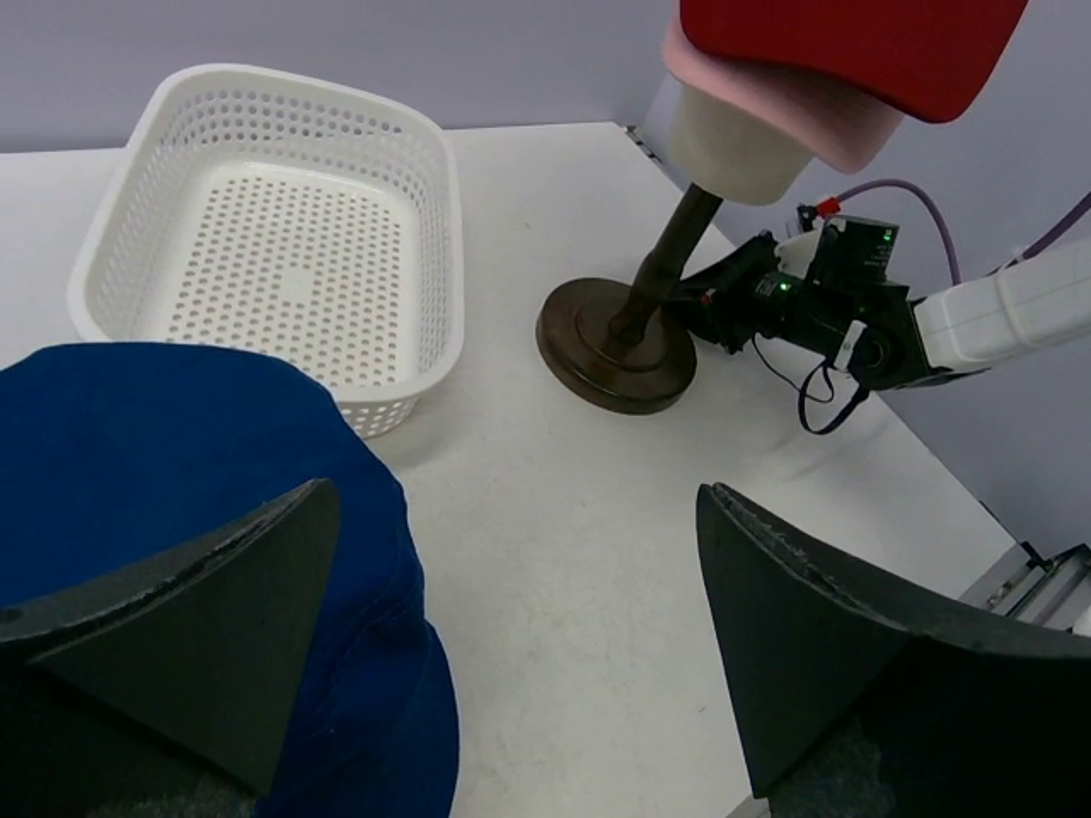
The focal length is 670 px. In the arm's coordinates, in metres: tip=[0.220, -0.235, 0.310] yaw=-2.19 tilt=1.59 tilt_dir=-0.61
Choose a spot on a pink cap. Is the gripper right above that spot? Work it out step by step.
Pink cap: at (767, 96)
Spot straight below the gripper: (427, 660)
Gap right in the image ≈ 0.105 m
Gap up in the image ≈ 0.235 m
Image right, in the arm's axes = (cos(yaw), sin(yaw)) = (cos(-2.19), sin(-2.19)) = (-0.580, -0.814)
Image up, in the arm's axes = (-sin(yaw), cos(yaw)) = (0.814, -0.580)
Move = gap right × image right + gap up × image up = 0.105 × (-0.580, -0.814) + 0.235 × (0.814, -0.580) = (0.130, -0.222) m
Target = tip + move = (0.220, -0.235) + (0.130, -0.222) = (0.350, -0.457) m
Length of the move = √(0.130² + (-0.222)²) = 0.257 m
Lined up (within 0.02 m)? 0.257 ≥ 0.02, so no
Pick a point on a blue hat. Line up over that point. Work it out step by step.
Blue hat: at (171, 443)
Spot straight below the gripper: (427, 660)
Gap right in the image ≈ -0.091 m
Gap up in the image ≈ 0.036 m
Image right, in the arm's axes = (cos(yaw), sin(yaw)) = (cos(-2.19), sin(-2.19)) = (-0.580, -0.814)
Image up, in the arm's axes = (-sin(yaw), cos(yaw)) = (0.814, -0.580)
Move = gap right × image right + gap up × image up = -0.091 × (-0.580, -0.814) + 0.036 × (0.814, -0.580) = (0.082, 0.053) m
Target = tip + move = (0.220, -0.235) + (0.082, 0.053) = (0.302, -0.182) m
Length of the move = √(0.082² + 0.053²) = 0.098 m
Lined up before the move (within 0.02 m)? 0.098 ≥ 0.02, so no
